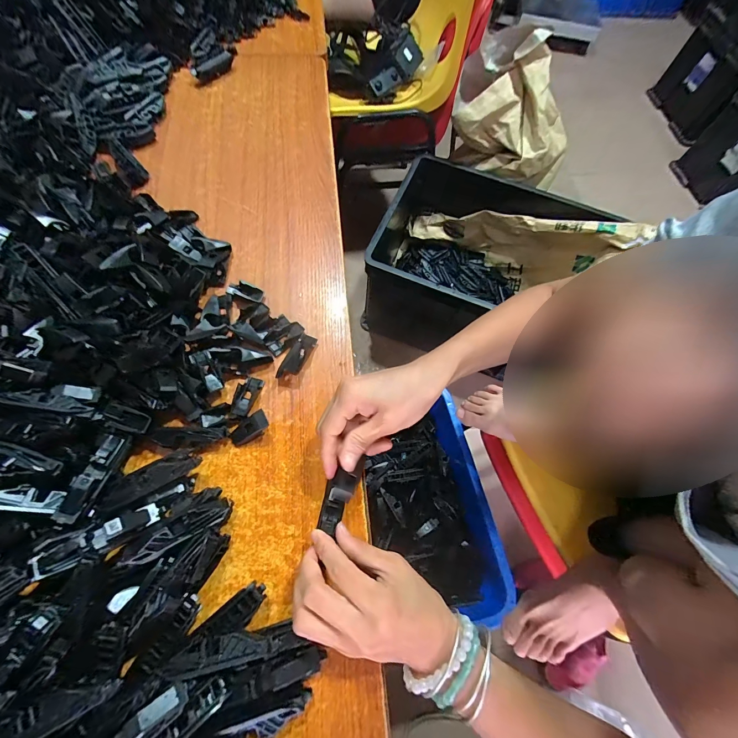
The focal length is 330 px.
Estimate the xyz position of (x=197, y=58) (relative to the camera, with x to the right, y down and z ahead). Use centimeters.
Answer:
(-26.2, -47.5, 50.3)

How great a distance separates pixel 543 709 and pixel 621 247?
95.2 cm

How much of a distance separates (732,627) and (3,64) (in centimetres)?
83.9

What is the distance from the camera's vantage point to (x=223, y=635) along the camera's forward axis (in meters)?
0.230

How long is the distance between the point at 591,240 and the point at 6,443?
3.728ft

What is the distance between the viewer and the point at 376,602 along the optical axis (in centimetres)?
21.8

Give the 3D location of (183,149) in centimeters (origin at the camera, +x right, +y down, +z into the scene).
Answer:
(-25.3, -29.9, 44.8)

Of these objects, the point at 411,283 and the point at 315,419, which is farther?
the point at 411,283

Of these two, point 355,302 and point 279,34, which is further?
point 355,302

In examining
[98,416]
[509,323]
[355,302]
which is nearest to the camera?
[98,416]

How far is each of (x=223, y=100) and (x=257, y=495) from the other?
561 millimetres

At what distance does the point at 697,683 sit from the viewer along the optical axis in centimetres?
18.3

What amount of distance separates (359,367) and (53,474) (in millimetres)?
725

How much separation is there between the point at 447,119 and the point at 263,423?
36.37 inches

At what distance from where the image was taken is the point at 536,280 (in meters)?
1.029

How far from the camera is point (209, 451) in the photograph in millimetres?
304

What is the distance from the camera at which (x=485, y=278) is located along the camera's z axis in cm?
102.2

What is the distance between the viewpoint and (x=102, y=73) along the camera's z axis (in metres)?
0.432

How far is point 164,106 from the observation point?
46.6 cm

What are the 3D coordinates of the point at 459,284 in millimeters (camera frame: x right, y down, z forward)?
(274, -255, 994)

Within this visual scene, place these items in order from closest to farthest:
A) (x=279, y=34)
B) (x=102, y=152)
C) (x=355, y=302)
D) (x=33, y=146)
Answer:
1. (x=33, y=146)
2. (x=102, y=152)
3. (x=279, y=34)
4. (x=355, y=302)

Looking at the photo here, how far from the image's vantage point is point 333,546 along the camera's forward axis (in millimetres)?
253

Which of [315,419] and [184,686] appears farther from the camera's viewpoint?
[315,419]
